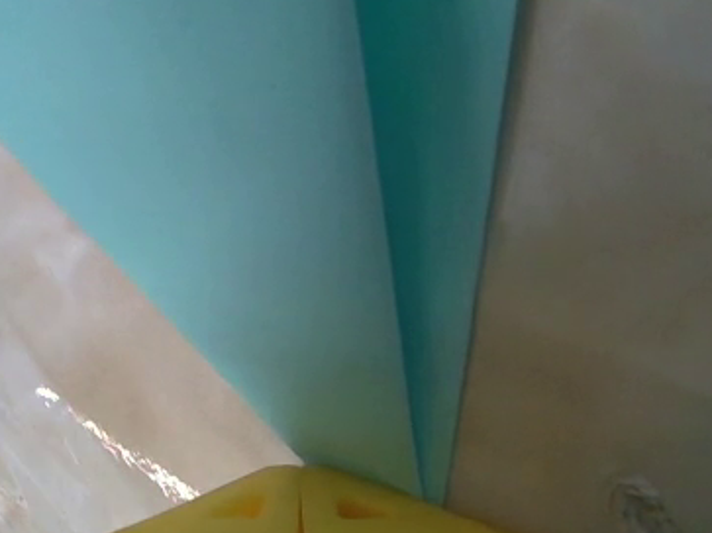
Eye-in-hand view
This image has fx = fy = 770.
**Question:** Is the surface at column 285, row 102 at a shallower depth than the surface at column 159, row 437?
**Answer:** Yep

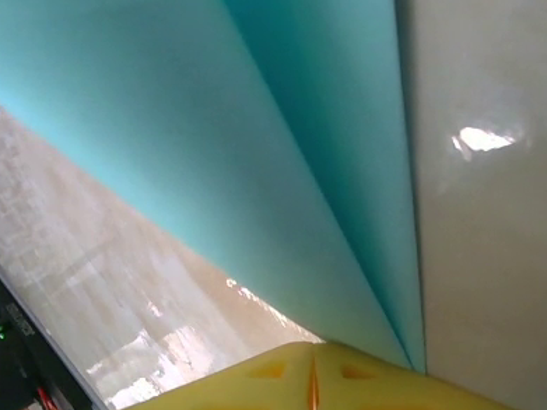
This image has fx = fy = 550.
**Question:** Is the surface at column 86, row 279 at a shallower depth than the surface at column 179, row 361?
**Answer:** Nope

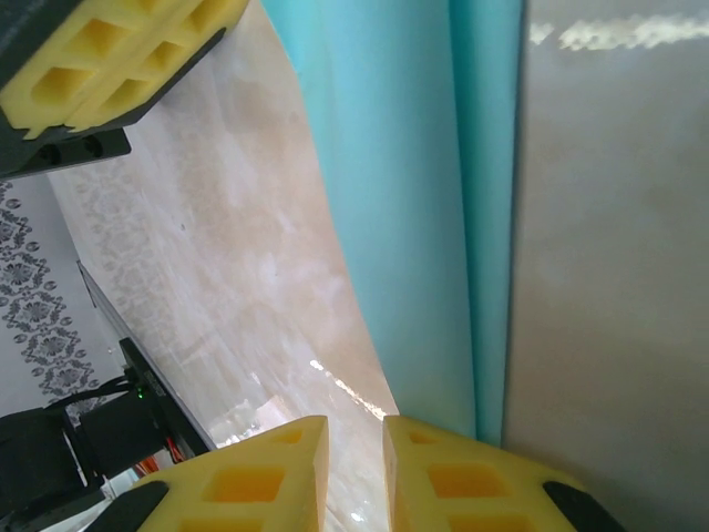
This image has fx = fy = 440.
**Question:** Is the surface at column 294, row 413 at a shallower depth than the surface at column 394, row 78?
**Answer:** Nope

